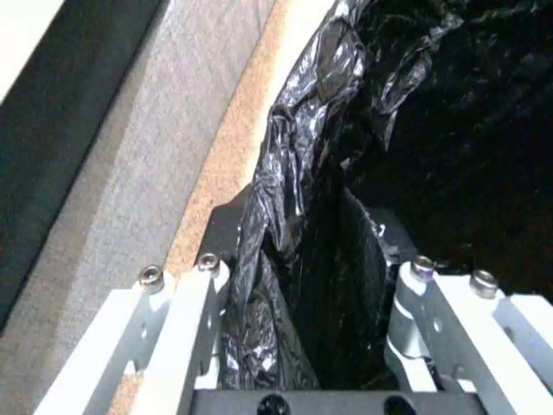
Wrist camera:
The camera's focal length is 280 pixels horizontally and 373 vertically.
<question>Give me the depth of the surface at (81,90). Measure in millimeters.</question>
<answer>It's about 237 millimeters away.</answer>
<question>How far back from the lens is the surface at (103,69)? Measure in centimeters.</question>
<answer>About 25.3 centimeters.</answer>
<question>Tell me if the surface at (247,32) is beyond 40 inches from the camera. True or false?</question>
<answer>false</answer>
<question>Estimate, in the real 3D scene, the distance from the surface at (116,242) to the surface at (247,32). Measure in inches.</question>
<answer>12.7 inches or so.</answer>
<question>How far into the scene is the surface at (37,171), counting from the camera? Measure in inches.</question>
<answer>Its depth is about 8.5 inches.</answer>
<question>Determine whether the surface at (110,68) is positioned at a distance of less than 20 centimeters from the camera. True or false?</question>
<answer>false</answer>
